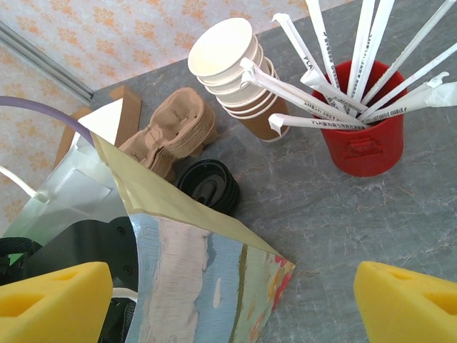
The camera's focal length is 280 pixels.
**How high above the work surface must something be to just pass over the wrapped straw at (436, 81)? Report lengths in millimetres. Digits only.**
192

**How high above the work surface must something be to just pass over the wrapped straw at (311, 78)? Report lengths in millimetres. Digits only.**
206

